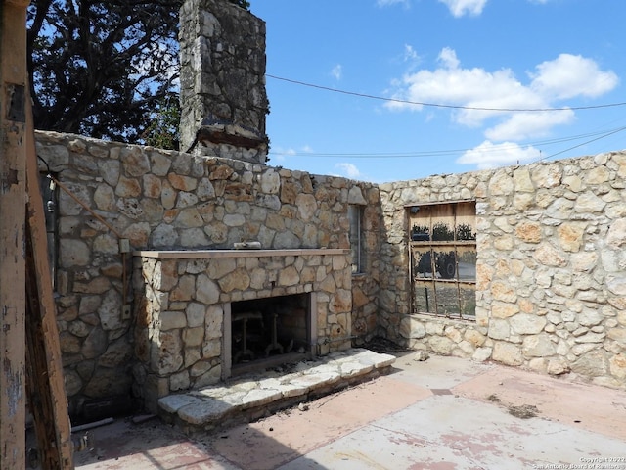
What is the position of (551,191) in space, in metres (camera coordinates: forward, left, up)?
(5.21, -3.03, 0.55)

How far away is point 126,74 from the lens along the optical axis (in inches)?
455

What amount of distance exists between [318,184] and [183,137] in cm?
198

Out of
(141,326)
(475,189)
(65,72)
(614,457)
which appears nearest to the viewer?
(614,457)

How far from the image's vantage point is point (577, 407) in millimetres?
4254

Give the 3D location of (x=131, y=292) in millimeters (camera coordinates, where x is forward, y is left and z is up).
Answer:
(4227, 1871, -590)

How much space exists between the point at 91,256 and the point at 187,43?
9.50 feet

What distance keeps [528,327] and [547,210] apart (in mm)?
1548

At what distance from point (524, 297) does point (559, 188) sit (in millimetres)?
1462

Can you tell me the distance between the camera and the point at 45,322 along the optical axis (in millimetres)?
1734

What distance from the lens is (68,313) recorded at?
3.85 metres

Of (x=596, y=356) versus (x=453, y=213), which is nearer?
(x=596, y=356)

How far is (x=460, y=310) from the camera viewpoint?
620 cm

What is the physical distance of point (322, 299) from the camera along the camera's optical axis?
17.7ft

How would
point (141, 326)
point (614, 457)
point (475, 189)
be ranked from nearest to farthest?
point (614, 457)
point (141, 326)
point (475, 189)

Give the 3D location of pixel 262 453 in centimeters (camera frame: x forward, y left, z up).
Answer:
(334, 41, -178)

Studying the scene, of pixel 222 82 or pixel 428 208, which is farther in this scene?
pixel 428 208

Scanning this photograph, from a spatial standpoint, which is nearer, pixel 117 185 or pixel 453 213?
pixel 117 185

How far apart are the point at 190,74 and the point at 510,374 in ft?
18.2

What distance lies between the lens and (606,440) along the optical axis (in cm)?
355

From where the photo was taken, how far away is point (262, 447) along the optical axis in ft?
11.2

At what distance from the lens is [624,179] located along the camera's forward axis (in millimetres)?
4676

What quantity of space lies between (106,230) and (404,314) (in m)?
4.63
